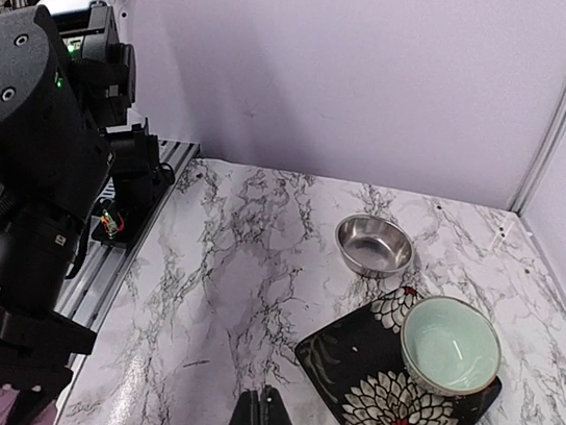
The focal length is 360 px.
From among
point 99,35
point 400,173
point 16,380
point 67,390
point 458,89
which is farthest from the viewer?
point 400,173

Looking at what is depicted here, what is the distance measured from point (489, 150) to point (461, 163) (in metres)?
0.072

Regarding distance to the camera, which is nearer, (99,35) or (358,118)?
(99,35)

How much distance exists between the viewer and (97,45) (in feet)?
0.597

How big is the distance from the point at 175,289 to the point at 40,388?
1.025ft

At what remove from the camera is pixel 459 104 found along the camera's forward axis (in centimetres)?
63.2

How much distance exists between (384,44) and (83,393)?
0.685 meters

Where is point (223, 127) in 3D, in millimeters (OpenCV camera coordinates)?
(-119, -171, 705)

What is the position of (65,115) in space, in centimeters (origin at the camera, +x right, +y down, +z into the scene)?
(-8.7, -4.0, 12.3)

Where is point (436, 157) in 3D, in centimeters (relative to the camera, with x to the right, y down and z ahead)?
(32.4, -11.6, 70.6)

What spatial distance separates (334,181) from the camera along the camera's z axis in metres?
0.673

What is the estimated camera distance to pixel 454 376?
0.328 m

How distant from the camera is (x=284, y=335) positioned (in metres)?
0.398

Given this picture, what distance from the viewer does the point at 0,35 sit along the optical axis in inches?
3.97

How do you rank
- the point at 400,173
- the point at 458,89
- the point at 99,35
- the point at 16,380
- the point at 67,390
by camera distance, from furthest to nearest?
the point at 400,173 > the point at 458,89 > the point at 67,390 > the point at 99,35 > the point at 16,380

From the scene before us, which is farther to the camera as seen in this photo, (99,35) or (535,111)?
(535,111)

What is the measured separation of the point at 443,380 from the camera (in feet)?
1.072

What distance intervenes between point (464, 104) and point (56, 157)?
2.308 ft

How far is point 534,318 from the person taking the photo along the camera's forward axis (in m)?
0.457

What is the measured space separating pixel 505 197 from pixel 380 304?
54.1 centimetres

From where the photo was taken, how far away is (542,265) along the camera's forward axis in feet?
1.852

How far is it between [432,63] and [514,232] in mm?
371

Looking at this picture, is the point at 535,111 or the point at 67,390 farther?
the point at 535,111
